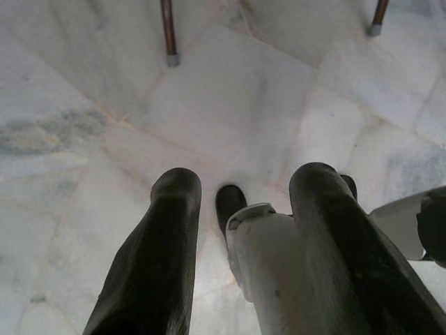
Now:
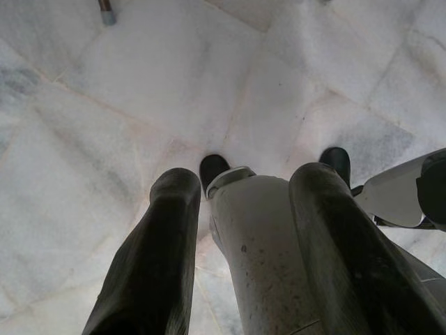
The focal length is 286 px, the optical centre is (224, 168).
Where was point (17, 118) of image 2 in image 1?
[86, 158]
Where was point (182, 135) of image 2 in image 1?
[244, 167]
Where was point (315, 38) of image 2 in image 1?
[362, 71]
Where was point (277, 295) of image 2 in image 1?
on the gripper
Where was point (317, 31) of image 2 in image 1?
[364, 64]
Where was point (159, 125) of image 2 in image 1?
[222, 158]
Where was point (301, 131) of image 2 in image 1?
[354, 158]
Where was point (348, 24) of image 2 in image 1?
[392, 56]
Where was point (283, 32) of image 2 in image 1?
[333, 66]
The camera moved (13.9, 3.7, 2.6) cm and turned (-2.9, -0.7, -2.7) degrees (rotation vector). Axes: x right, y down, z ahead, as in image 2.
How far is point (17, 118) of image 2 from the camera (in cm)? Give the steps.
Match in image 1: (86, 158)
Lens distortion: small
Without the rotation = (86, 158) rotated by (2.9, 0.7, 2.7) degrees = (91, 137)
Parallax in x = 91 - 17 = 74 px
Pixels from centre = 91 - 224 = -133 px
Depth = (focal length * move right - pixels from centre * move ahead) / parallax = (286 * 13.9 - (-133) * 2.6) / 74 = (3975.4 - (-345.8)) / 74 = 4321.2 / 74 = 58.4 cm
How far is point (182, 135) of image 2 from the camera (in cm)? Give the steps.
Match in image 1: (244, 167)
Lens distortion: small
Without the rotation = (244, 167) rotated by (2.9, 0.7, 2.7) degrees = (248, 154)
Parallax in x = 248 - 182 = 66 px
Pixels from centre = 248 - 224 = 24 px
Depth = (focal length * move right - pixels from centre * move ahead) / parallax = (286 * 13.9 - 24 * 2.6) / 66 = (3975.4 - 62.4) / 66 = 3913 / 66 = 59.3 cm
